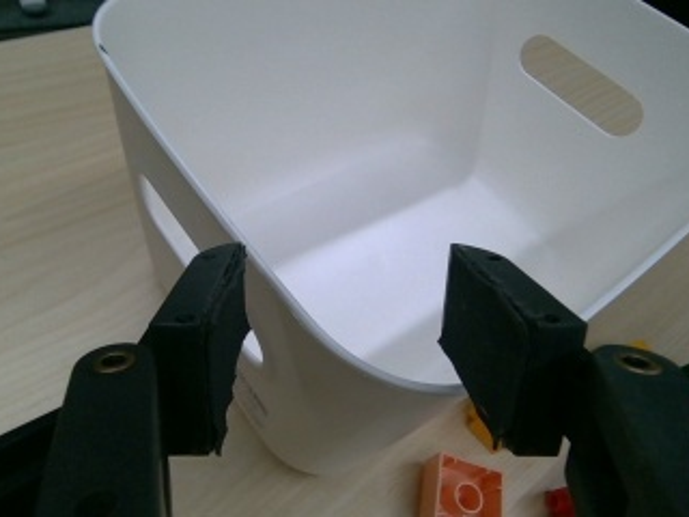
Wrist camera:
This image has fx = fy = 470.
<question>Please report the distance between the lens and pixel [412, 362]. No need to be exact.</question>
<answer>Pixel [412, 362] sits about 27 cm away.</answer>
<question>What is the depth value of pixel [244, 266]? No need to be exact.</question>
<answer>Looks like 10 cm.</answer>
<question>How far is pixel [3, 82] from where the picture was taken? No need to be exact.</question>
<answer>Roughly 32 cm from the viewpoint.</answer>
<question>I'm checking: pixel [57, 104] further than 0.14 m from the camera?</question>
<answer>Yes.</answer>
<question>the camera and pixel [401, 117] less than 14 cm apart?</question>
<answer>No.</answer>
